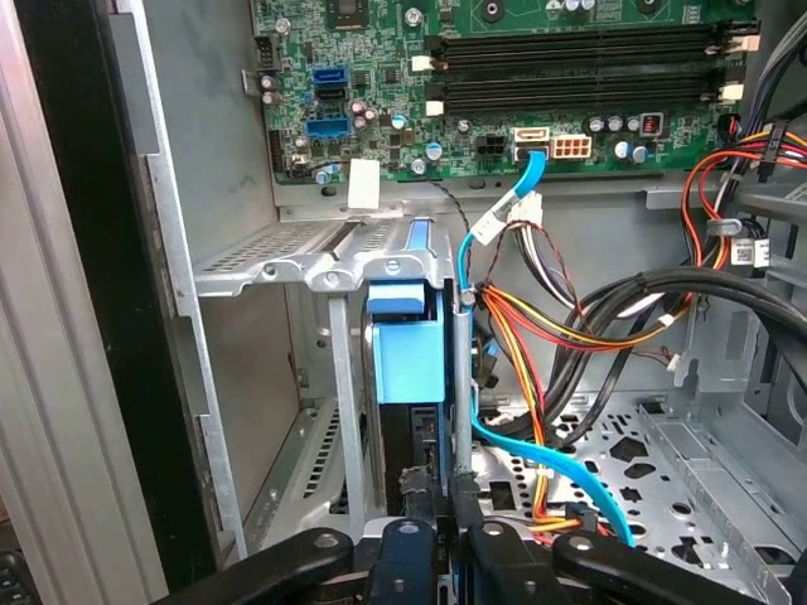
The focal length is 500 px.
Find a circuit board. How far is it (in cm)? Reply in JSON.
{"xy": [346, 78], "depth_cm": 25.8}
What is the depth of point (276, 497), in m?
0.23
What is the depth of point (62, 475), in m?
0.38
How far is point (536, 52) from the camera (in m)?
0.25
